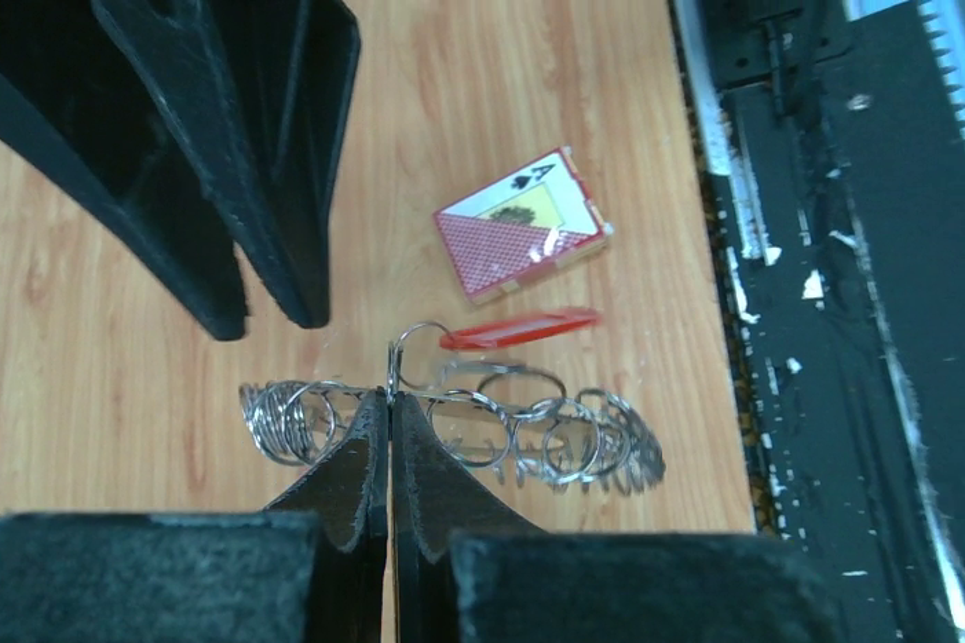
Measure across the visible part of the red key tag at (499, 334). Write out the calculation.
Real span ≈ 9.7 cm
Opposite edges: (443, 346), (597, 314)
Span in pixels = sqrt((597 - 443)^2 + (346 - 314)^2) = 157 px
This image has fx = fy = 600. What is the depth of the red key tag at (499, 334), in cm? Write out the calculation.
Depth = focal length * real span / span in pixels = 600 * 9.7 / 157 = 37.1 cm
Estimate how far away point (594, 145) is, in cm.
37.9
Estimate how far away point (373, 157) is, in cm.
43.8
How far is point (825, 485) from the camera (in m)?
0.301
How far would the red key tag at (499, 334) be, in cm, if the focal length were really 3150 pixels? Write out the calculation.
Depth = focal length * real span / span in pixels = 3150 * 9.7 / 157 = 194.6 cm
